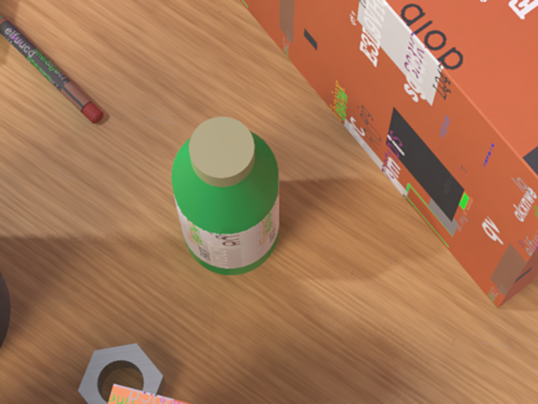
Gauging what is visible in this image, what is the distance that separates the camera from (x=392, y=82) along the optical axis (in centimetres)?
65.6

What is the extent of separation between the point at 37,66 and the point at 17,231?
96 millimetres

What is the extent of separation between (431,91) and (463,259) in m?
0.148

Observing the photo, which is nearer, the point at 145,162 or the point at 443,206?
the point at 443,206

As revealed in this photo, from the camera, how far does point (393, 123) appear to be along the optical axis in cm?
69.4

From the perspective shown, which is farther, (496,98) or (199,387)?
(199,387)

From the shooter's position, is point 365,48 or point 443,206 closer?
point 365,48

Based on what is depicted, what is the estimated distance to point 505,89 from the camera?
58.6 centimetres

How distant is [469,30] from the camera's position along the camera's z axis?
59.5cm

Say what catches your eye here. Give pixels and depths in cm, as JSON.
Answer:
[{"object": "bottle", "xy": [227, 196], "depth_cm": 64.8}]

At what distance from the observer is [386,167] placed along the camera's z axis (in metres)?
0.755

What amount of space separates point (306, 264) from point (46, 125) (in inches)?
6.58

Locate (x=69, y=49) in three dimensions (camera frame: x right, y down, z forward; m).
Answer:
(-0.115, -0.088, 0.791)

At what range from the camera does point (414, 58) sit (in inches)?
24.05

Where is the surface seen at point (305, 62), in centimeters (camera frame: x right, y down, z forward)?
(2.0, -7.7, 76.2)

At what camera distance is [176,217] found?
2.490 feet

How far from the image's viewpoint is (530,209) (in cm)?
60.3

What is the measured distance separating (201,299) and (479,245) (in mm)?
154
